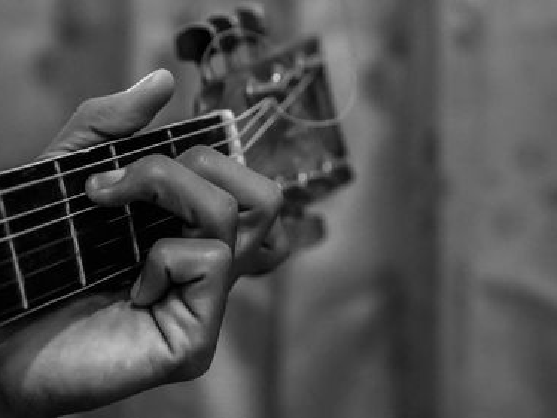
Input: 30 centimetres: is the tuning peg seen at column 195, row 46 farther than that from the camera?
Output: yes
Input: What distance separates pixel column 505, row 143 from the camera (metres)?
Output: 0.651 metres
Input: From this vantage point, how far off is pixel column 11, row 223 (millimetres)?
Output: 433 millimetres
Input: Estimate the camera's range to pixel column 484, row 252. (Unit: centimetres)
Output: 66.1 centimetres
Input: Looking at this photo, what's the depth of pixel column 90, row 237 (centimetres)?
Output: 45.2 centimetres
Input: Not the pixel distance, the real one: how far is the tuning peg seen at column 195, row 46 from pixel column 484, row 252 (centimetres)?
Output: 23.8 centimetres
